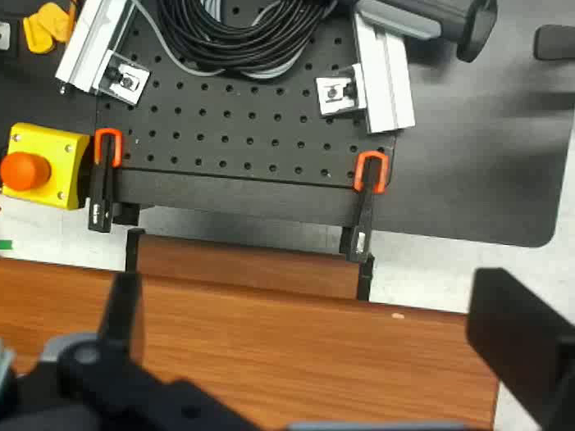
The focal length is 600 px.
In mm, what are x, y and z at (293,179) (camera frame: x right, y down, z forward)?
(5, -36, 620)

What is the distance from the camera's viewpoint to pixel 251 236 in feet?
4.257

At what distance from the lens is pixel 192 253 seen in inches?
48.00

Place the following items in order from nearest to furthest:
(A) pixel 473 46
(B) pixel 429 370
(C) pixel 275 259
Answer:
(A) pixel 473 46, (B) pixel 429 370, (C) pixel 275 259

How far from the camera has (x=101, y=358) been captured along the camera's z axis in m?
0.110

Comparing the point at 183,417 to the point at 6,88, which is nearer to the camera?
the point at 183,417

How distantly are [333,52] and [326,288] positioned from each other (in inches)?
26.38

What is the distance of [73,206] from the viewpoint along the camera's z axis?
23.49 inches

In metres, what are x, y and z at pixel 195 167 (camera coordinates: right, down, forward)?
(-0.096, -0.050, 0.622)

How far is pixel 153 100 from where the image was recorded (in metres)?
0.621

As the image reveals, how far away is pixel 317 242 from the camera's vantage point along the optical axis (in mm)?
1291

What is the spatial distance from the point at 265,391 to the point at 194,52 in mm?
346

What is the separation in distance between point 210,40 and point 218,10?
3.2 centimetres

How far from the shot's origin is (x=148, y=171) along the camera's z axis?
2.054 feet

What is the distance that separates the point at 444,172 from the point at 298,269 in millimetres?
608

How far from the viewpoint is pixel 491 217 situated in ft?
2.028

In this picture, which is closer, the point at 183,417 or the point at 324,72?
the point at 183,417

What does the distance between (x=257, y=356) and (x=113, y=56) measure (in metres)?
0.342

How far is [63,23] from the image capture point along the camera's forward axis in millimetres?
612

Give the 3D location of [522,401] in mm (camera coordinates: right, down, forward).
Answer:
(52, 42, 144)

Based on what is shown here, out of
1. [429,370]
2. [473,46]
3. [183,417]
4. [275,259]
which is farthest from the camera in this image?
[275,259]

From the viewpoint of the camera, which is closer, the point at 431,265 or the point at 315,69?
the point at 315,69

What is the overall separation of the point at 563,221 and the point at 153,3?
37.57 inches
